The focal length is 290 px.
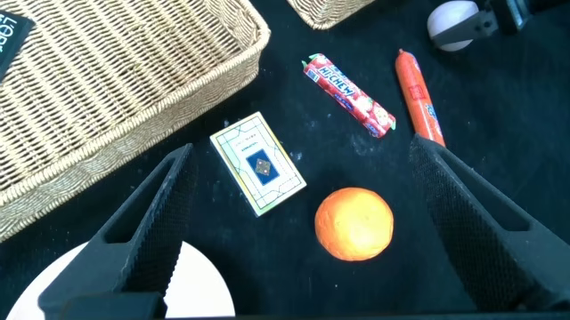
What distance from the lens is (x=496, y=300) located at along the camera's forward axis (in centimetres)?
7.4

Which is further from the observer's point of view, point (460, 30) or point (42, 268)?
point (460, 30)

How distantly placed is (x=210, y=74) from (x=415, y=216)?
0.274 m

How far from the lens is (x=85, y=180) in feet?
0.845

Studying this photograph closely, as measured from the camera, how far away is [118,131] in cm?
22.7

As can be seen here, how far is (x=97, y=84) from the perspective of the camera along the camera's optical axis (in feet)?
0.957

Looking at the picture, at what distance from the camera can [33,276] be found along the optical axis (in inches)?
9.66

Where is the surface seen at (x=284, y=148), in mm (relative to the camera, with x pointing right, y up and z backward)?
(6, 11, -323)

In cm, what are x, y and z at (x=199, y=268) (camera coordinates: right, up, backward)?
(-6.2, -8.5, -22.4)

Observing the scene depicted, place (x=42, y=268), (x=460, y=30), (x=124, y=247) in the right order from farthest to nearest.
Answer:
1. (x=460, y=30)
2. (x=42, y=268)
3. (x=124, y=247)

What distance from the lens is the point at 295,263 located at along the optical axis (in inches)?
11.56

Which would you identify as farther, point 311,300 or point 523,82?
point 523,82

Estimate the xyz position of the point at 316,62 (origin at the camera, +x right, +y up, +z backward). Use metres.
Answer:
(0.044, 0.115, -0.342)

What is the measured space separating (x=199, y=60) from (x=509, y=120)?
43.5cm

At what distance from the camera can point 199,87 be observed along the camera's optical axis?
25.5cm

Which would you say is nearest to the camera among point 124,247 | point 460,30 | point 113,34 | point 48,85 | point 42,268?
point 124,247

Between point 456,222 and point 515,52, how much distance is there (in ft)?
1.703

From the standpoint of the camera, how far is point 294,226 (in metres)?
0.303

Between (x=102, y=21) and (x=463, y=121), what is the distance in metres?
0.463

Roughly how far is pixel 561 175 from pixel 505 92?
13.9 centimetres

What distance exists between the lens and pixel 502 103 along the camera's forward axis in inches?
16.43

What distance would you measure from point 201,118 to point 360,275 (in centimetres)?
23.9

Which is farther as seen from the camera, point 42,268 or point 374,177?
point 374,177
